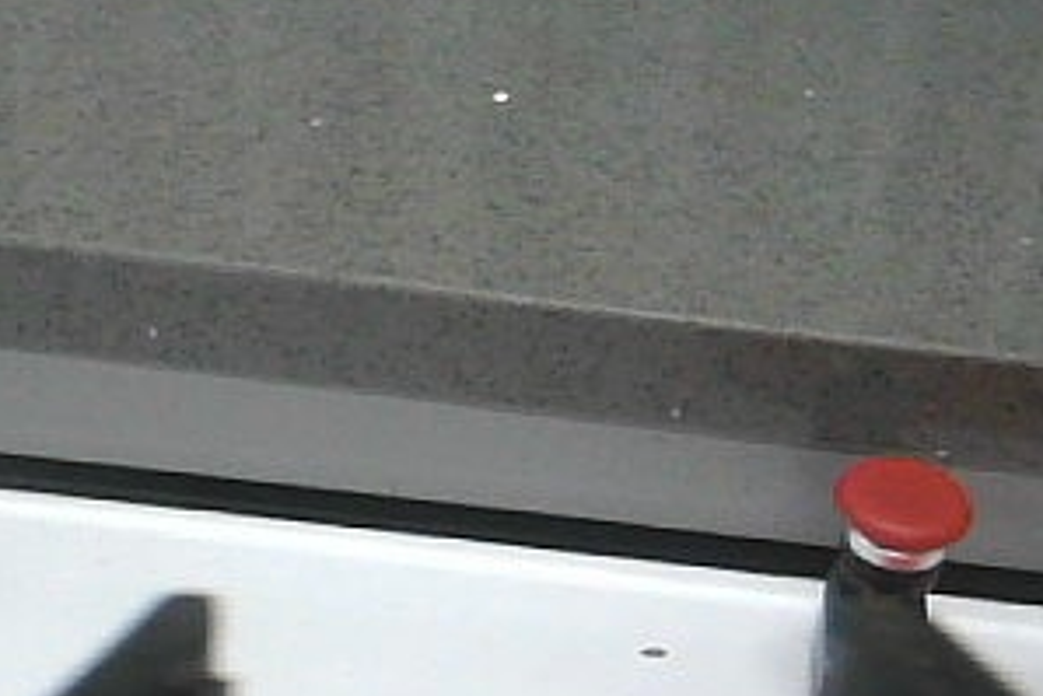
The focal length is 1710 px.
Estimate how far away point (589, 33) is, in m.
0.739
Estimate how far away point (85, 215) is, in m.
0.555
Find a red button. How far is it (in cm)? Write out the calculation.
Pixel: (904, 505)
Edge pixels: (838, 503), (971, 503)
Span in pixels = 971 − 838 = 133 px
True span ≈ 3.8 cm
Distance from the camera = focal length × true span ÷ span in pixels = 1710 × 3.8 ÷ 133 = 48.9 cm
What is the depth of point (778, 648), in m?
0.547
